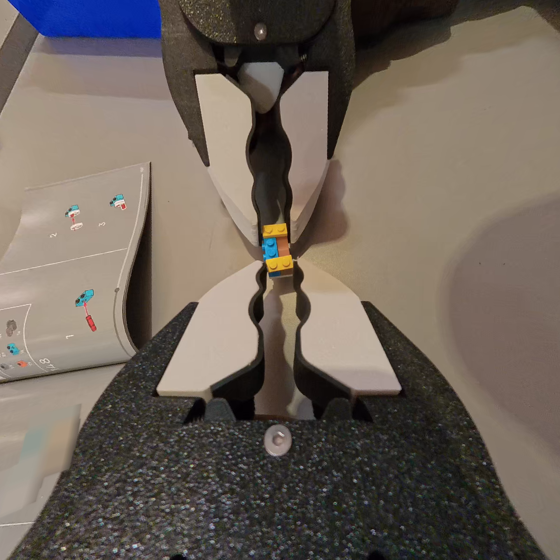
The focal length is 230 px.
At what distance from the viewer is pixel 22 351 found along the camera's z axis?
0.159m

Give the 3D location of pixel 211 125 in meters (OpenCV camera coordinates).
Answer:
(-0.036, -0.082, 0.124)

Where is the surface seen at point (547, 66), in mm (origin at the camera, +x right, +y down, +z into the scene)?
(222, -178, 196)

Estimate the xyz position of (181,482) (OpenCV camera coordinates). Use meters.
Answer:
(-0.018, 0.038, 0.044)

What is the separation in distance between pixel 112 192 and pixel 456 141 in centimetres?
29.7

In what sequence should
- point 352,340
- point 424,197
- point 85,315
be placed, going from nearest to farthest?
point 352,340, point 85,315, point 424,197

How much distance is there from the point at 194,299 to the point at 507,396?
216 mm

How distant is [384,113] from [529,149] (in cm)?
11.3

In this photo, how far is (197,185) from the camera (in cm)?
20.9

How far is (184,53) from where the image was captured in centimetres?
11.2

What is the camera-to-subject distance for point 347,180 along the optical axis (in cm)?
19.2

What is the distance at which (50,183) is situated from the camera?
22.8 cm

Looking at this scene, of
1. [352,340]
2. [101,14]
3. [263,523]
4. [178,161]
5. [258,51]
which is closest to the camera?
[263,523]

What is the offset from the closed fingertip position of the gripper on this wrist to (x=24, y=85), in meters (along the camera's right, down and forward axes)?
(-0.293, -0.214, 0.126)

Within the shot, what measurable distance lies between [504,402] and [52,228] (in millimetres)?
364

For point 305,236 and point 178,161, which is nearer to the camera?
point 305,236

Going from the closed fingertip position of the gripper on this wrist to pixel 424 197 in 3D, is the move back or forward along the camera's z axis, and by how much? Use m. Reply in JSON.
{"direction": "forward", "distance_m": 0.037}

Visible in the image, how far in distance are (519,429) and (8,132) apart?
20.20 inches

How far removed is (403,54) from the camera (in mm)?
217

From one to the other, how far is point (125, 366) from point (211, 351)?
25 mm

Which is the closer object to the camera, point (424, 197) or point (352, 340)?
point (352, 340)

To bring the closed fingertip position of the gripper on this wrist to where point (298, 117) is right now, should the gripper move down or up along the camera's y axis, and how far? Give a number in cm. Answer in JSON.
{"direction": "up", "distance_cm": 7.8}

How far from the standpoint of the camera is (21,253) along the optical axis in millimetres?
198

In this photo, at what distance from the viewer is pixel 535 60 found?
0.198 metres

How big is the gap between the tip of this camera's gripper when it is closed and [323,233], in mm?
60

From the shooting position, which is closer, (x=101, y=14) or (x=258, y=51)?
(x=258, y=51)

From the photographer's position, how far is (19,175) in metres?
0.236
